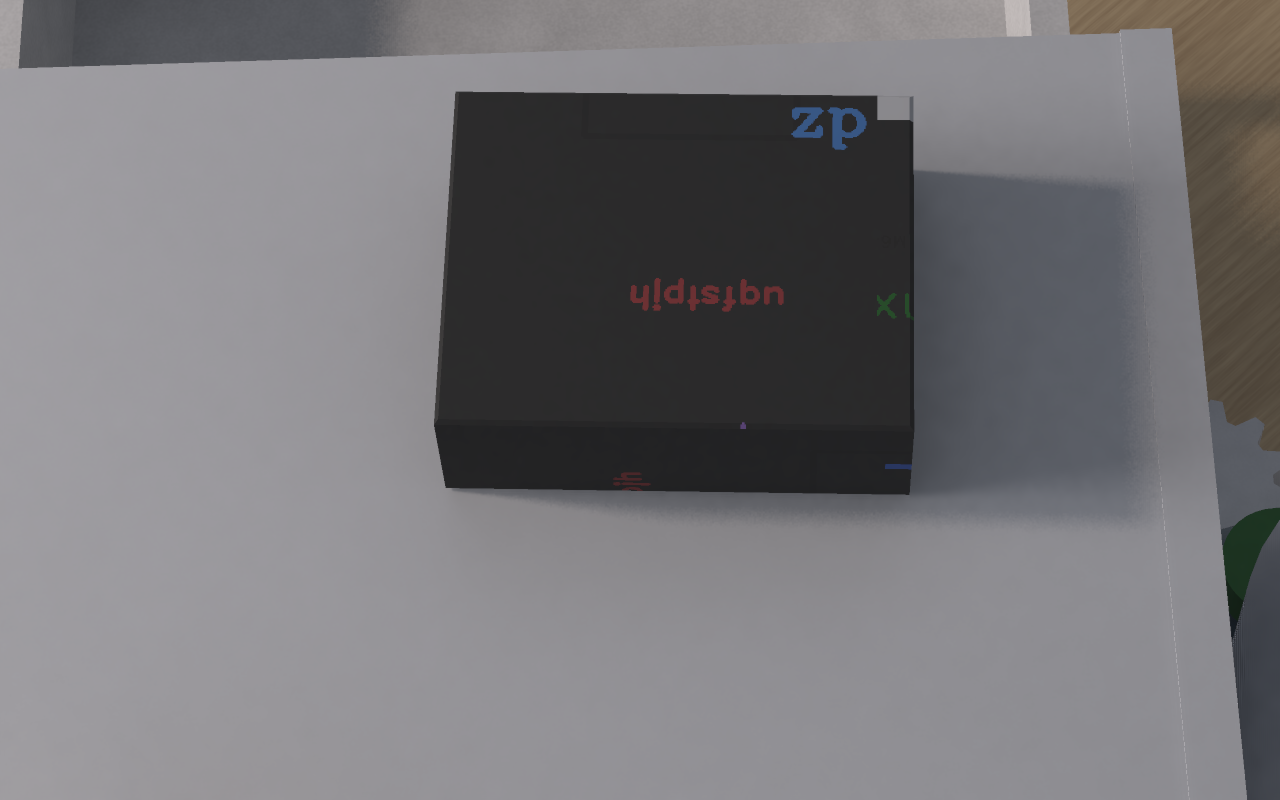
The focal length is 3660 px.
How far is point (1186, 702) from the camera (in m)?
0.670
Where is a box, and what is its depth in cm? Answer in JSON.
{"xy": [678, 293], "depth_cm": 68.0}
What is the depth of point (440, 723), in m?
0.673
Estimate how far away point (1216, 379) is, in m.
1.079
